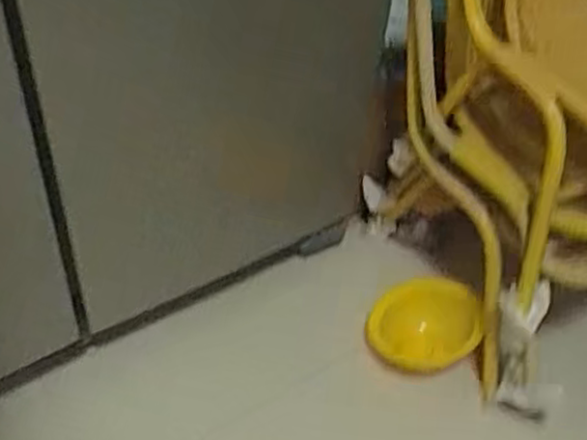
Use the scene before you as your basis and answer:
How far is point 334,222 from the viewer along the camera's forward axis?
1222mm

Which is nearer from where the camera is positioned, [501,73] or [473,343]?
[501,73]

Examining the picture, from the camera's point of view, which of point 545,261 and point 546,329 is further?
point 546,329

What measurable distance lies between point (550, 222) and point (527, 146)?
0.617 feet

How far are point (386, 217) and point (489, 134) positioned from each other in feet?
0.969

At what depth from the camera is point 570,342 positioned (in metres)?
1.324

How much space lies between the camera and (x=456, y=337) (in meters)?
1.117

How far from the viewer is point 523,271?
97.3cm

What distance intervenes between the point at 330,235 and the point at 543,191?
1.487 feet

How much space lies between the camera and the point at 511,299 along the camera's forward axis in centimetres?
101.6

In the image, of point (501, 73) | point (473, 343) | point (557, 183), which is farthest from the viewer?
point (473, 343)

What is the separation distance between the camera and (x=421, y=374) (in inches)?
45.55

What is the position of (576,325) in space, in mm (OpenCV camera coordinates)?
(523, 195, 1311)

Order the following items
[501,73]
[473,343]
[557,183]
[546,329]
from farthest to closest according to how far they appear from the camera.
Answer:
[546,329] → [473,343] → [501,73] → [557,183]

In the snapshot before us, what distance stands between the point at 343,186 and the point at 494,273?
293 millimetres

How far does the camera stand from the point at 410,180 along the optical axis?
1.207 meters

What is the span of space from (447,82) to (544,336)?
0.563 metres

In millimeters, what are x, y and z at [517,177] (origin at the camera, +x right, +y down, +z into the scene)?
(303, -58, 959)

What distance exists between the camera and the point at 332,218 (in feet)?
3.974

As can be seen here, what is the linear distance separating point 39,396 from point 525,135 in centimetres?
87.0

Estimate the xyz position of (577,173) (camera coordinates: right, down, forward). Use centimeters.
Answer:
(37.5, -6.2, 93.6)

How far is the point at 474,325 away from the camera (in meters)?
1.094

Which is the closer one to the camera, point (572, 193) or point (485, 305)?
point (572, 193)
